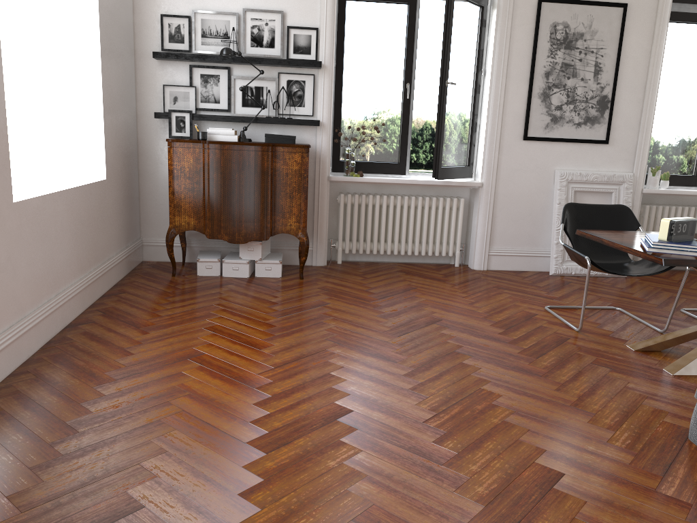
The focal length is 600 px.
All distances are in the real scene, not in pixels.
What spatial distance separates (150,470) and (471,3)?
16.8 feet

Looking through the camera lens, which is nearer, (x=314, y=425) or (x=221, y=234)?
(x=314, y=425)

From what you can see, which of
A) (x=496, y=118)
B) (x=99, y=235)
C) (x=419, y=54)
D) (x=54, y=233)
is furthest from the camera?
(x=419, y=54)

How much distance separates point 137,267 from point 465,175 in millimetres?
3363

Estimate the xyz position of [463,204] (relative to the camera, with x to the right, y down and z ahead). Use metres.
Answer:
(1.19, -0.72, 6.25)

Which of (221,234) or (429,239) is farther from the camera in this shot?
(429,239)

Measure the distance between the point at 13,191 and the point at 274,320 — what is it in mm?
1834

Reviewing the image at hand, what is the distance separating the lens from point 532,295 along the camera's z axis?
535cm

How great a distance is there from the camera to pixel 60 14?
14.7ft

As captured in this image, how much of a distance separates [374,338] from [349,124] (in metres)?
2.88

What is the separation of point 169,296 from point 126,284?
56cm

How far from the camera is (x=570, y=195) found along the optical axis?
6131mm

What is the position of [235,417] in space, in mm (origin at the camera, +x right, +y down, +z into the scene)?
(-529, 668, 2817)

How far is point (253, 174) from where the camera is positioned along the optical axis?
5.19 metres

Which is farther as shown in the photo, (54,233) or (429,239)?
(429,239)

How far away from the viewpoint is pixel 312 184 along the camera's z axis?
5.95m

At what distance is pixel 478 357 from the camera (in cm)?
374

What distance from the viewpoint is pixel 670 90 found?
6.33 m

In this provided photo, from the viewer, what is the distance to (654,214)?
21.2 ft

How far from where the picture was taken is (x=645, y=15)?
231 inches

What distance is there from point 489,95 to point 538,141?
682 mm

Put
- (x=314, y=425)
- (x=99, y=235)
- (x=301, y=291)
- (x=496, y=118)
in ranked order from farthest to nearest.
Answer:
(x=496, y=118) → (x=301, y=291) → (x=99, y=235) → (x=314, y=425)

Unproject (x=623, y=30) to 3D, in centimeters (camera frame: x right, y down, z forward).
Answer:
(267, -237, 585)
